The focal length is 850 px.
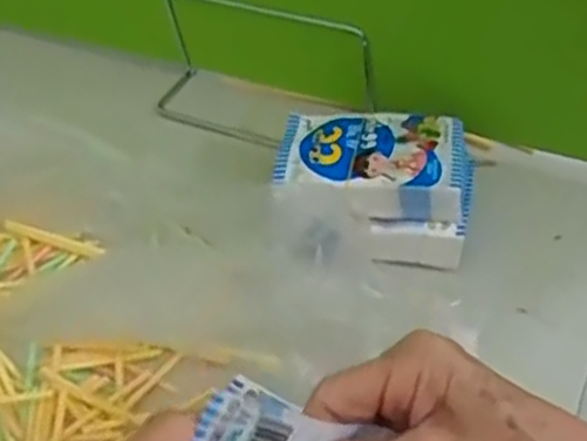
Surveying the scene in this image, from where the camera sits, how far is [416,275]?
467mm

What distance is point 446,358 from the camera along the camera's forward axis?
31.8 cm

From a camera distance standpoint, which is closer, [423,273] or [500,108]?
[423,273]

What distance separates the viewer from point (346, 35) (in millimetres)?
508

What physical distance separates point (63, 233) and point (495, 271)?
0.827 ft

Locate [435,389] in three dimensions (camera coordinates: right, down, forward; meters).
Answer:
(0.053, 0.063, 0.316)

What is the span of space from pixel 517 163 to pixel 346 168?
119mm

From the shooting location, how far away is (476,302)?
45.6 centimetres

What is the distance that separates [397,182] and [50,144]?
19.5 cm

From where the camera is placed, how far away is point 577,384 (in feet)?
1.45

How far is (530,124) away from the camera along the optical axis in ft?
1.78

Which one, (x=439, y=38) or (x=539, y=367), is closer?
(x=539, y=367)

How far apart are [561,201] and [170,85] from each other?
288mm

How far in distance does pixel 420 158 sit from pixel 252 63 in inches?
6.22

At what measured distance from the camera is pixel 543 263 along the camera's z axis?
0.47 metres

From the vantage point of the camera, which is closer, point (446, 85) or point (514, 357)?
point (514, 357)

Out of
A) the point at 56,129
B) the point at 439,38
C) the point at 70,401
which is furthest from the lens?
the point at 439,38

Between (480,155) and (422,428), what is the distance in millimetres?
252

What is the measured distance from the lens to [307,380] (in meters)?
0.42

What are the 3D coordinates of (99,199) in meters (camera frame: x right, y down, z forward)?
(-0.111, -0.012, 0.503)

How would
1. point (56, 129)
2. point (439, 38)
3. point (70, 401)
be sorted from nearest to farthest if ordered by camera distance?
point (70, 401)
point (56, 129)
point (439, 38)

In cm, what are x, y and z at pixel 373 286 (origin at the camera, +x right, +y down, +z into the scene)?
(4.3, 3.6, 45.8)

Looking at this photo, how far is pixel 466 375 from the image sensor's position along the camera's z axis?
0.32m
